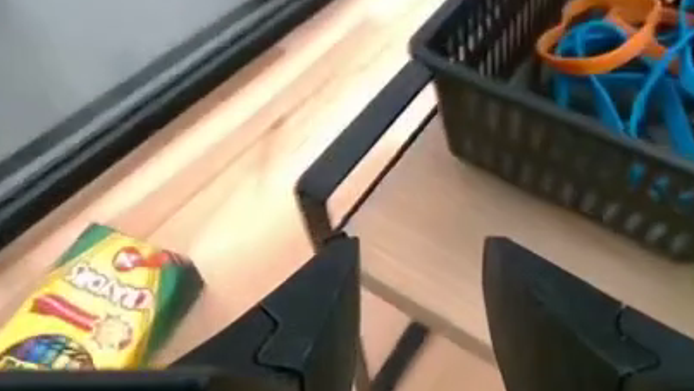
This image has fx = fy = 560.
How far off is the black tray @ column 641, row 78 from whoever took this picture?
20.6 cm
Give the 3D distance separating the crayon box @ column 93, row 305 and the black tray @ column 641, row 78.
28.3 cm
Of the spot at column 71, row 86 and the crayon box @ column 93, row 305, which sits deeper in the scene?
the spot at column 71, row 86
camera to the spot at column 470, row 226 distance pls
19.2 cm
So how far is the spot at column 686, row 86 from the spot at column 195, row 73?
33.6 cm
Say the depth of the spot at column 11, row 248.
36.2 cm
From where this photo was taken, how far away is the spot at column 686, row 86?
19.8 cm
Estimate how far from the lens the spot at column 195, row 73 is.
42.6 cm
